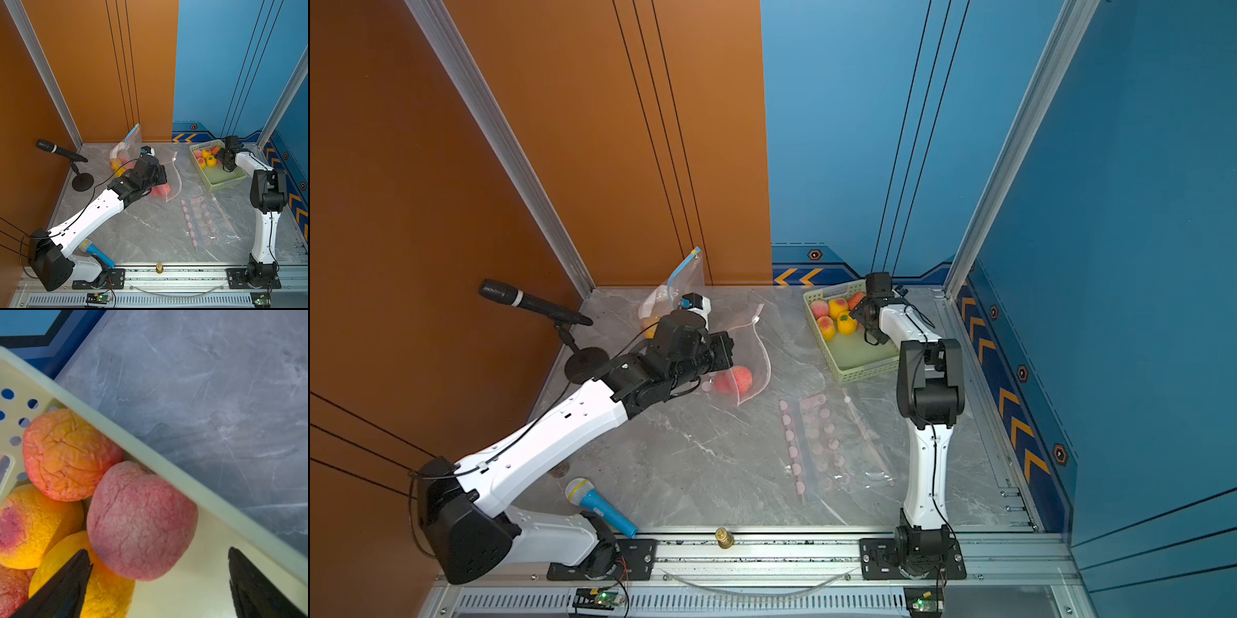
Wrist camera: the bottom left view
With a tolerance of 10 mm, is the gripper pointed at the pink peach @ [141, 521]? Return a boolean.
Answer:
False
